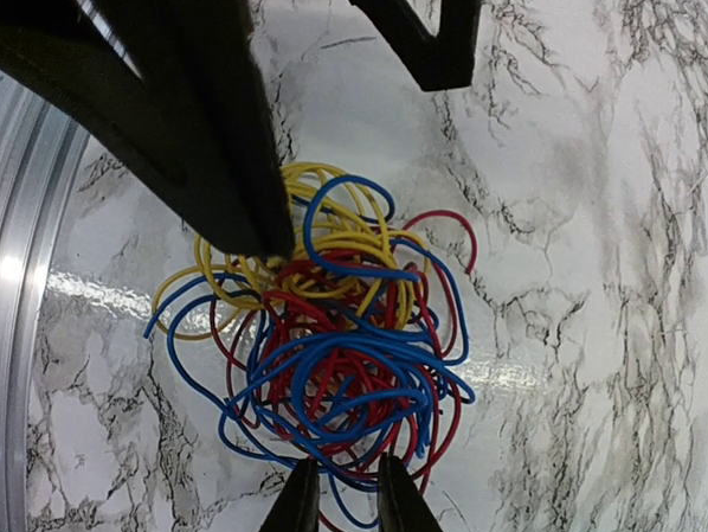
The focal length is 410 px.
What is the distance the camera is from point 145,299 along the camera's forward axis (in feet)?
0.523

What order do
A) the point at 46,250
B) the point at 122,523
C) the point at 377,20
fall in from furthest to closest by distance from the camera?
1. the point at 46,250
2. the point at 122,523
3. the point at 377,20

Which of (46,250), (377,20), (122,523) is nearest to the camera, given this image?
(377,20)

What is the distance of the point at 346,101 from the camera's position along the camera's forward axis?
0.178 metres

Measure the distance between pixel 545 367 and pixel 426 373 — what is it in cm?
7.8

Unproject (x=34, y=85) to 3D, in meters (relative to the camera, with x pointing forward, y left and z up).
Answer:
(0.044, 0.047, 0.027)

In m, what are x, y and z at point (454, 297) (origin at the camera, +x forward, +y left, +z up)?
(0.165, -0.041, -0.013)

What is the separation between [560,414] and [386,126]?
0.497 ft

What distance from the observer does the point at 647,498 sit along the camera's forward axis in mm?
153

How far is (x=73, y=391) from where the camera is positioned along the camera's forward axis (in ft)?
0.495

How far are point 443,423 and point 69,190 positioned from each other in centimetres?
20.6

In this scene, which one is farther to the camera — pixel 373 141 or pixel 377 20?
pixel 373 141

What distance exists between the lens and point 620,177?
0.588ft

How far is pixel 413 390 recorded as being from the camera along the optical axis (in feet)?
0.372

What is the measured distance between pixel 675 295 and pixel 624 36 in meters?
0.168

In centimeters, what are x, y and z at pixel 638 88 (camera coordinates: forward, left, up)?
(19.1, -17.4, 10.8)

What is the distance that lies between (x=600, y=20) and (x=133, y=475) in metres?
0.365

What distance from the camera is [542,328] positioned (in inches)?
6.49

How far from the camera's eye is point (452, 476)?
0.153m

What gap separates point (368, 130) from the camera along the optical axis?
176 millimetres

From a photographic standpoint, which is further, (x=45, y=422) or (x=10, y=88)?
(x=10, y=88)

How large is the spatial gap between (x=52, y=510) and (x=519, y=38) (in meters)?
0.351
